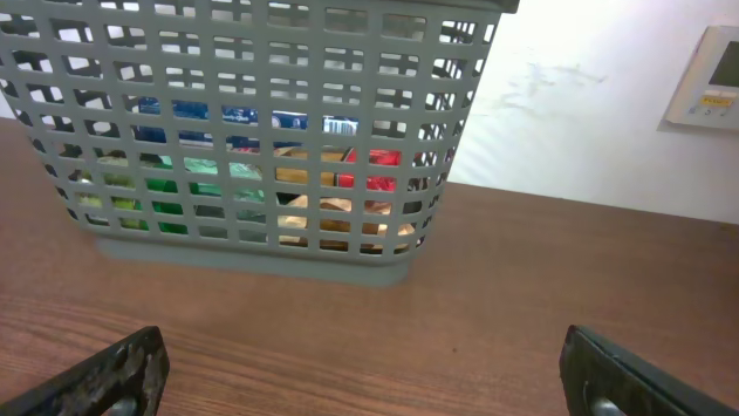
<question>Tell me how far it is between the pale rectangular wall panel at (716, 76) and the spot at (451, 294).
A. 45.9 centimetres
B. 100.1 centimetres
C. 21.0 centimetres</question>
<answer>A.</answer>
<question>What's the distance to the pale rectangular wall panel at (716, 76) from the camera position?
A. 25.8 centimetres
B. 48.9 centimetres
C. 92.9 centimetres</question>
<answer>B.</answer>
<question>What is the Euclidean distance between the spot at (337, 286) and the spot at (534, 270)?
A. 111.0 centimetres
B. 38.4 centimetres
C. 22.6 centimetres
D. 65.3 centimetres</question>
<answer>C.</answer>
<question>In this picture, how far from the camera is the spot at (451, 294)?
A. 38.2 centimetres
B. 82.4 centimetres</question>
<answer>A.</answer>
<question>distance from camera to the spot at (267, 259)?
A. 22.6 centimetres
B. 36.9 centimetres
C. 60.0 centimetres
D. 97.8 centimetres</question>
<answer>B.</answer>
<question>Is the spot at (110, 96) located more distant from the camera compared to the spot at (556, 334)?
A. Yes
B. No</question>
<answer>B.</answer>
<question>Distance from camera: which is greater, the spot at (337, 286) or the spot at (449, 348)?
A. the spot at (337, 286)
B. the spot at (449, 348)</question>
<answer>A.</answer>
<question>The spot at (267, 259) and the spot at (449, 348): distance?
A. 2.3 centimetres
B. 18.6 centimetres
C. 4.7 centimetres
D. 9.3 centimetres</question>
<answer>B.</answer>
